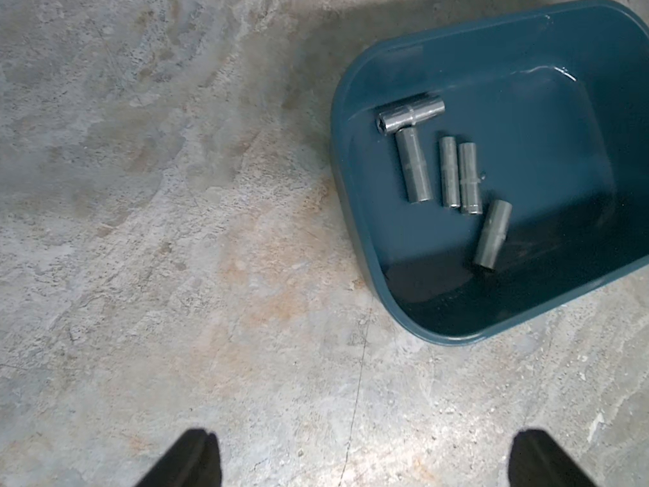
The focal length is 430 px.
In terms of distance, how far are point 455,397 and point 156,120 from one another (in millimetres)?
258

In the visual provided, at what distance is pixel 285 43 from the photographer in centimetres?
28.6

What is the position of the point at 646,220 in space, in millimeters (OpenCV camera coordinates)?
(236, -16, 295)

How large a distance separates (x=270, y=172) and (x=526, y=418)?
0.793ft

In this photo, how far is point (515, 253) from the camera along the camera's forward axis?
1.011ft

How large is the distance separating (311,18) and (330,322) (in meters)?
0.193

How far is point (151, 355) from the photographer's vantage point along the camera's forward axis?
10.40 inches

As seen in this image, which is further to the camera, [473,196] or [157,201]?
[473,196]

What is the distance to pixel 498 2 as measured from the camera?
319 mm

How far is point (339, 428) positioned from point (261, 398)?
0.174ft

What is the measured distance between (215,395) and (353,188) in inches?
5.56

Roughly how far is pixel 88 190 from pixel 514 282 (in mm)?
273

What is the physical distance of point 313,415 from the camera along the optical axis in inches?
11.04

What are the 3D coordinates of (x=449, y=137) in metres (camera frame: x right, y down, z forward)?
(0.089, -0.070, 0.295)

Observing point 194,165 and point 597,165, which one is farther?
point 597,165

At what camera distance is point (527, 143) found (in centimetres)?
31.6

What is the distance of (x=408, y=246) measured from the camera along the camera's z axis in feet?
0.965

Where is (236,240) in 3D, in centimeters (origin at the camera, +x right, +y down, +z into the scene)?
(-5.3, -0.2, 27.5)

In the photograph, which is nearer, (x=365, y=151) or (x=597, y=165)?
(x=365, y=151)

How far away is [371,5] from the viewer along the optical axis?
0.299 meters

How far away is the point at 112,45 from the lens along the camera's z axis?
0.266m
